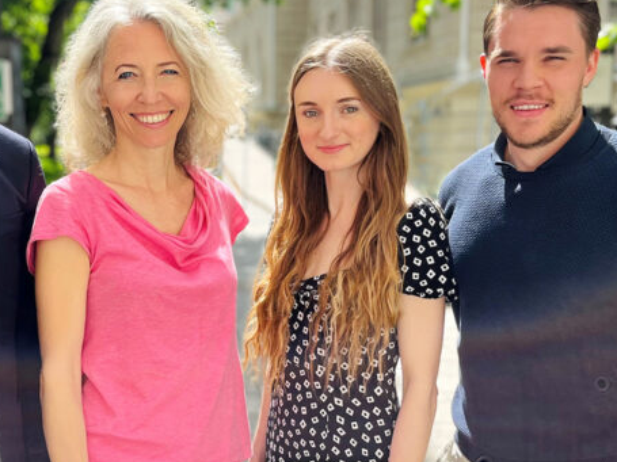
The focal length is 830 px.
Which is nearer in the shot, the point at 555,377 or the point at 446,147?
the point at 555,377

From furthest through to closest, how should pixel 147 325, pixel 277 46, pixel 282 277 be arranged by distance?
pixel 277 46 → pixel 282 277 → pixel 147 325

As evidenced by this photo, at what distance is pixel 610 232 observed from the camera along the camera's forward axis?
2186 millimetres

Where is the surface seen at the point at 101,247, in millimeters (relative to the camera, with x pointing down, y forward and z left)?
(39, 1952, 501)

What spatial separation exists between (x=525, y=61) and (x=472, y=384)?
88cm

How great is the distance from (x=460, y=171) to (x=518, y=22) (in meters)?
0.48

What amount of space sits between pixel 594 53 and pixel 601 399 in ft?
3.06

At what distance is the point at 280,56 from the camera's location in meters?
42.8

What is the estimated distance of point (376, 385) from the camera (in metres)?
2.19

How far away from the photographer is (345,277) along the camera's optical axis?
85.6 inches

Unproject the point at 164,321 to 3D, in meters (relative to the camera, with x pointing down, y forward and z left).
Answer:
(0.22, 2.01, 0.36)

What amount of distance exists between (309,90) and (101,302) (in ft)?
2.65

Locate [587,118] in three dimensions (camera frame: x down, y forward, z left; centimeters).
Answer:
(-31, 239, -77)

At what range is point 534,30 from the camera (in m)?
2.27

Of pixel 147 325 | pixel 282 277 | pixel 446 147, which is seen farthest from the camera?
pixel 446 147

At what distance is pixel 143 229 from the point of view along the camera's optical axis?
2013 millimetres

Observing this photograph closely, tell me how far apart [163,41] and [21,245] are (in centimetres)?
66

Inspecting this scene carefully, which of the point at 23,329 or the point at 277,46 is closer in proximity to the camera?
the point at 23,329

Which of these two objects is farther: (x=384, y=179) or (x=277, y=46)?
(x=277, y=46)

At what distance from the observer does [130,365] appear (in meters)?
1.99

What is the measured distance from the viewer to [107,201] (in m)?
2.01

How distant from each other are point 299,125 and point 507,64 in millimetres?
582

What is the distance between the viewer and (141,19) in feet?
6.96
